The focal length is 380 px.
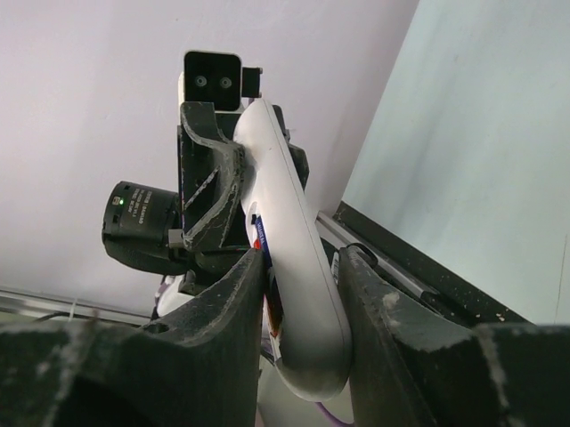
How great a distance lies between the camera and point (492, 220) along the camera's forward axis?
1.150ft

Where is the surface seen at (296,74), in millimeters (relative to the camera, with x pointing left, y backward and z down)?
(-20, -676, -246)

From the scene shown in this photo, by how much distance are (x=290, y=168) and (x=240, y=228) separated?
0.081 m

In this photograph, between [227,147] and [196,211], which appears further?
[196,211]

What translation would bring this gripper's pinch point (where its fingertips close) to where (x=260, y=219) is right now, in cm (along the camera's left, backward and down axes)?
(1.7, -0.3, -1.5)

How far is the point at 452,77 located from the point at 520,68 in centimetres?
10.9

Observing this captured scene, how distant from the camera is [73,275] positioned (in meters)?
0.669

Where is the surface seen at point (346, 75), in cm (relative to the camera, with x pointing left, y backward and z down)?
(-11.2, -69.7, -25.4)

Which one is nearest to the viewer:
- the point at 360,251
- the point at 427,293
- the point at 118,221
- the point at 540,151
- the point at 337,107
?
the point at 118,221

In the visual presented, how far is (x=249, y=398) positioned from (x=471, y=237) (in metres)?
0.328

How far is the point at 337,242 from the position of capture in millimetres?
644

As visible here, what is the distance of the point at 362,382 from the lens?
0.333 feet

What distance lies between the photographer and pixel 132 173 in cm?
64.9

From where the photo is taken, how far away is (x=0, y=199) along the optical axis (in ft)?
2.018

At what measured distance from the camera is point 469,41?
46.2 cm

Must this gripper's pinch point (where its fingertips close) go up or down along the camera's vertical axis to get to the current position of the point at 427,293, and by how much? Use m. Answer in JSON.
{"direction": "down", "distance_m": 0.067}

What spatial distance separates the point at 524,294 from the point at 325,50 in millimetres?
536

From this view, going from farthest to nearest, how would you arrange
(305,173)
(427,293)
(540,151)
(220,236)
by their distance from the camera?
(427,293)
(540,151)
(220,236)
(305,173)

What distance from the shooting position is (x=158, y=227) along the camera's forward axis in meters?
0.300

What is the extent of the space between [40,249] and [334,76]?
0.582m

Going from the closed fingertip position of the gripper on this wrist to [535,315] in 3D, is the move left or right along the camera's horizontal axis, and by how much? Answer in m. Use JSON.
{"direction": "right", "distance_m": 0.187}

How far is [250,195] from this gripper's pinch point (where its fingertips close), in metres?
0.037

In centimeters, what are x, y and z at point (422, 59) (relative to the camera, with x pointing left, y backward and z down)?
(-20.5, -55.8, -23.0)

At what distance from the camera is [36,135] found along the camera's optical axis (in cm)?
60.5

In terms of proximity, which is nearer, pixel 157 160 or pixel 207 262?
pixel 207 262

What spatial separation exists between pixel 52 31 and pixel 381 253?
0.578 metres

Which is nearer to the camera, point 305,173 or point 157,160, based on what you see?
point 305,173
